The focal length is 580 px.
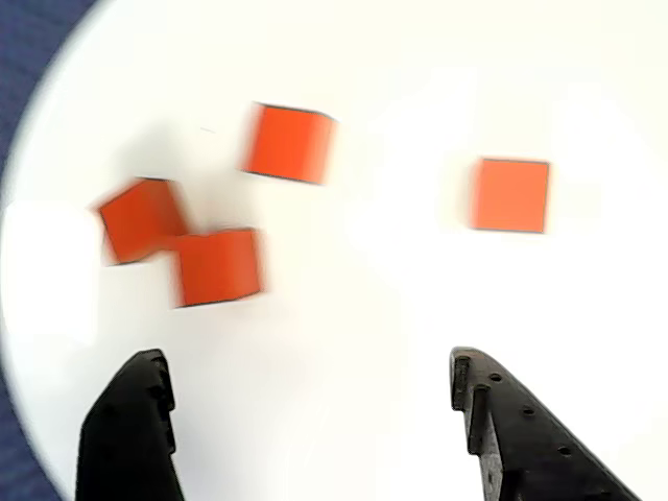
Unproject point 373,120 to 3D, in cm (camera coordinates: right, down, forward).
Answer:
(-0.1, -4.1, 18.3)

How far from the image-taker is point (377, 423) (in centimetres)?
18.2

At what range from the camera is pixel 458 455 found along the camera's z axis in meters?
0.178

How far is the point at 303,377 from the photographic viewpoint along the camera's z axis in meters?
0.186

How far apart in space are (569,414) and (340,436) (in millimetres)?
77

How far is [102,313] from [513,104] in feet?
0.550

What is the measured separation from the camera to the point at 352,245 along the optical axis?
0.603 ft

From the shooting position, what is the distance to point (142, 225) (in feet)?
0.562

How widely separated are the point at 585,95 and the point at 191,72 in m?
0.139

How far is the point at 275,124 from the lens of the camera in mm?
176

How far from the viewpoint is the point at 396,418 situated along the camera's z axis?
0.181 meters

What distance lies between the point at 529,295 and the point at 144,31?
175mm

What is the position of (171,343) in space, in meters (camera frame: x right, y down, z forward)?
(-0.074, 0.035, 0.194)

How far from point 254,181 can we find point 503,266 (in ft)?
0.285

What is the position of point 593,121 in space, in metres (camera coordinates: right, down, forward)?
(0.071, -0.041, 0.171)

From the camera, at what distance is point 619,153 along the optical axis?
16.9 cm

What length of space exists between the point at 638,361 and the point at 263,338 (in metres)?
0.126

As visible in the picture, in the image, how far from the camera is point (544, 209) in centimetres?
15.8
